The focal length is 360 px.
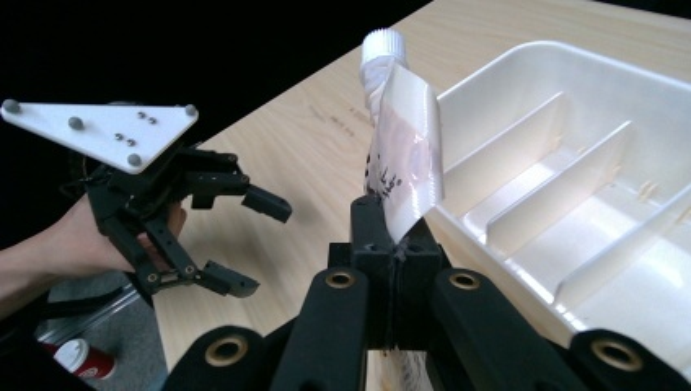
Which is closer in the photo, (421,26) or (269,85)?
(421,26)

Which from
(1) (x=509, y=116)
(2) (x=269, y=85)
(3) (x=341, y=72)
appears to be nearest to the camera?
(1) (x=509, y=116)

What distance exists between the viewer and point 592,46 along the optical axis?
1.241 feet

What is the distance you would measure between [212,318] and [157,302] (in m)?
0.069

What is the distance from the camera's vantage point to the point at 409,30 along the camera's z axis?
0.508 metres

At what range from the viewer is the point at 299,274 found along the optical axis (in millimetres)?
310

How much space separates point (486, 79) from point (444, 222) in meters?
0.113

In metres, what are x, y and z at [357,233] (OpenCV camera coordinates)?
(0.003, 0.009, 0.084)

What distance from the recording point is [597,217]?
10.24 inches

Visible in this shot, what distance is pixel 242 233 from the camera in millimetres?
359

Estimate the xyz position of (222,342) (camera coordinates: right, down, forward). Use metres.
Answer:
(-0.019, 0.023, 0.056)

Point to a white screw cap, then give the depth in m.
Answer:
(383, 43), 0.138 m

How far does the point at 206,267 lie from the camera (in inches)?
9.45

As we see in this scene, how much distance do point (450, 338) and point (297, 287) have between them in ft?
0.831

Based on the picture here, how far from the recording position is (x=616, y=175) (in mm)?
266

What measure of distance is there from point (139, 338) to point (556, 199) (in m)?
1.277

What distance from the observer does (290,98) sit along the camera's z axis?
48.7cm

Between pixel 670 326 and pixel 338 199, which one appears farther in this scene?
pixel 338 199
